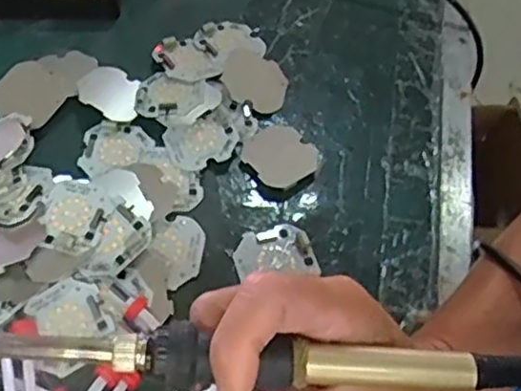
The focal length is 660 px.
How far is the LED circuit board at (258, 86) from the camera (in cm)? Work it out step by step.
Endpoints: (223, 67), (285, 95)
Physical size ≈ 4.9 cm
Size in pixels = √((285 - 223)² + (95 - 67)²) = 68 px
Distance = focal length × physical size / size in pixels = 660 × 4.9 / 68 = 47.6 cm
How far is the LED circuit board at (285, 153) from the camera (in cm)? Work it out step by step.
Endpoints: (257, 130), (304, 179)
Physical size ≈ 4.4 cm
Size in pixels = √((304 - 257)² + (179 - 130)²) = 68 px
Distance = focal length × physical size / size in pixels = 660 × 4.4 / 68 = 42.7 cm
